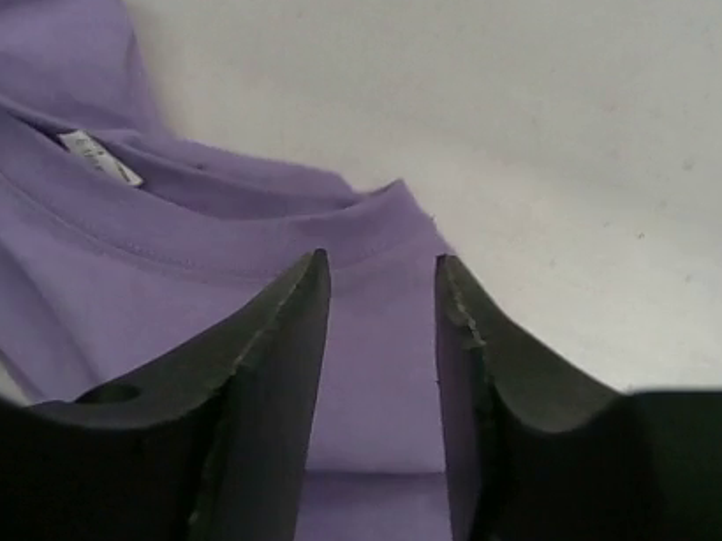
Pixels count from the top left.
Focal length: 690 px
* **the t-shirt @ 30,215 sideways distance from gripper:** left by 12.3 centimeters
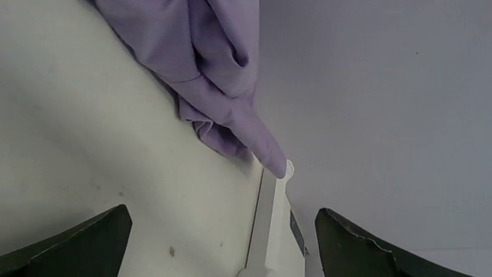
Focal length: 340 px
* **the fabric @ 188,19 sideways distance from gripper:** left by 2.2 centimeters
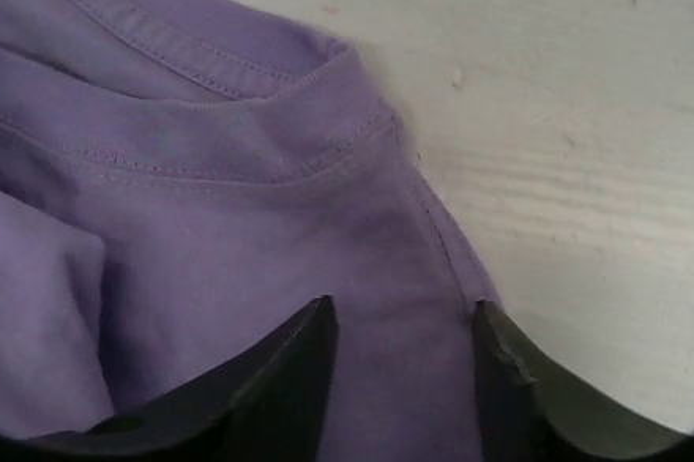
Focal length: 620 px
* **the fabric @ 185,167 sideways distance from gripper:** left by 5.4 centimeters
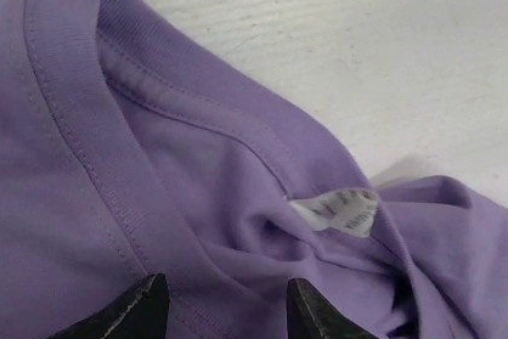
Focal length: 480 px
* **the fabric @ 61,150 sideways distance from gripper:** left by 5.0 centimeters
